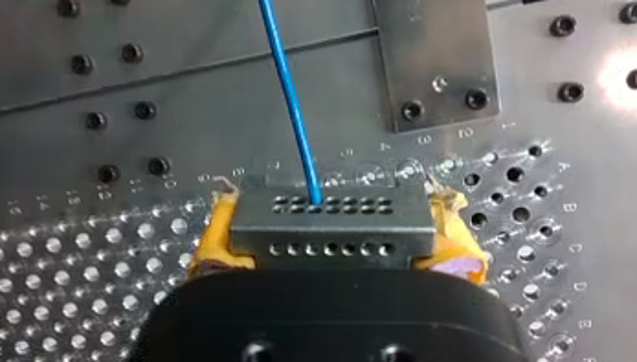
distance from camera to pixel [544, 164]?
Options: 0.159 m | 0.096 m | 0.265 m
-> 0.265 m
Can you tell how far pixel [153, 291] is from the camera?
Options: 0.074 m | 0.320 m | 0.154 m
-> 0.320 m
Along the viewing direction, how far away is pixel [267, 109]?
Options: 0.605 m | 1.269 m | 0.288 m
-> 0.288 m
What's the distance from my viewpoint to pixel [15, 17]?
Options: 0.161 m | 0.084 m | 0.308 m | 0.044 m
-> 0.308 m
